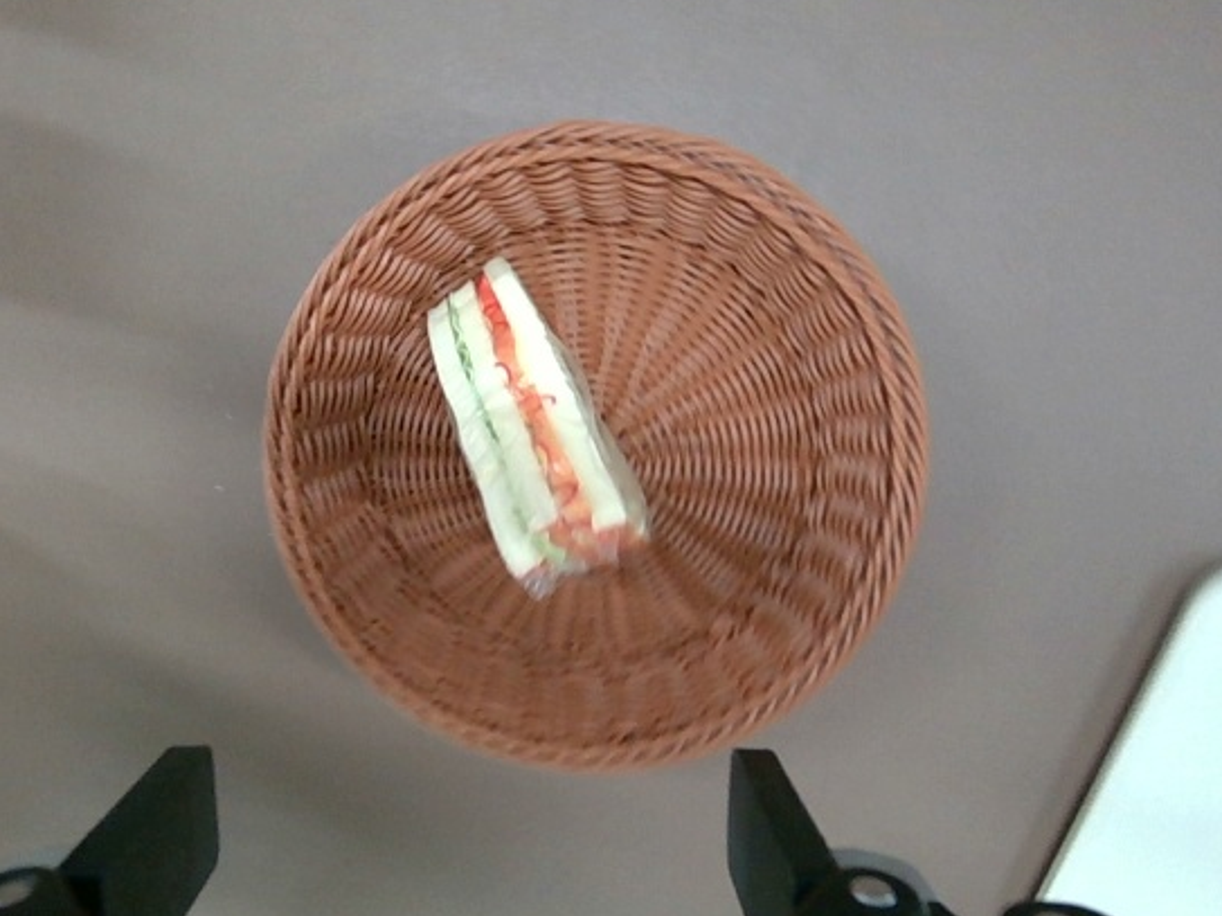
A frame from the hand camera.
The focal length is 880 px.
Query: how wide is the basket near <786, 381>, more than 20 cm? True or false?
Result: true
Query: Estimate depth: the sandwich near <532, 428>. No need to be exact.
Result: ~34 cm
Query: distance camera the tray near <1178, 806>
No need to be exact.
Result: ~47 cm
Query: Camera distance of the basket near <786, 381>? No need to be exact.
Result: ~42 cm
